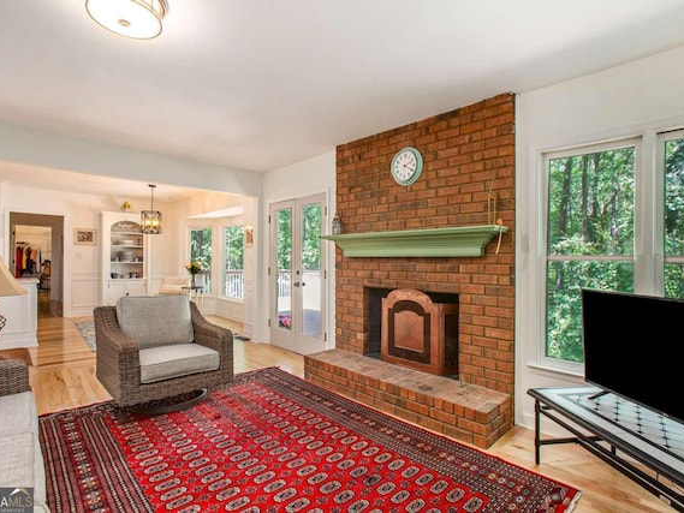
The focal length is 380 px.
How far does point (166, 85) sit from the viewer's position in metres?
2.73

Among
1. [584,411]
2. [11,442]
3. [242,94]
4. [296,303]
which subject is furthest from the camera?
[296,303]

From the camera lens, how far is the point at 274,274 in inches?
210

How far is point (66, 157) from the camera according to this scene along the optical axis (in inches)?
152

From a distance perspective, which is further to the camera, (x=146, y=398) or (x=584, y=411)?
(x=146, y=398)

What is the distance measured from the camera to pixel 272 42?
2.18 meters

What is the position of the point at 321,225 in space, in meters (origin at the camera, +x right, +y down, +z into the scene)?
(-0.24, -0.37, 4.53)

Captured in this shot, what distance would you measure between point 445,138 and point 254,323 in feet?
12.3

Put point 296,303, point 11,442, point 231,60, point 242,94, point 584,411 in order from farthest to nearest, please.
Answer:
point 296,303
point 242,94
point 231,60
point 584,411
point 11,442

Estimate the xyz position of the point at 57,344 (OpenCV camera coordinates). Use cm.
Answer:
(-395, 121, 524)

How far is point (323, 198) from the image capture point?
4527 mm

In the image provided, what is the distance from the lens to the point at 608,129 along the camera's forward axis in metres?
2.46

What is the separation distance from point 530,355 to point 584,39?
2.05m

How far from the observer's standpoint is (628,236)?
246cm

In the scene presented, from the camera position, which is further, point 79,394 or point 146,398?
point 79,394

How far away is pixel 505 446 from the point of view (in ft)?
8.18

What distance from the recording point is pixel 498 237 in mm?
2873

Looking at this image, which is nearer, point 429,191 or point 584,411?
point 584,411

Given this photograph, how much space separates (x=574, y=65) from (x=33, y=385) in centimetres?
512

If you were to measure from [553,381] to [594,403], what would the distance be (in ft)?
1.85

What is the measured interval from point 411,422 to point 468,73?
2496 millimetres

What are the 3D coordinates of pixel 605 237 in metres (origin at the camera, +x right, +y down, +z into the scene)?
(1.77, -0.13, 2.55)

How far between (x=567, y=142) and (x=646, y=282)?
41.1 inches
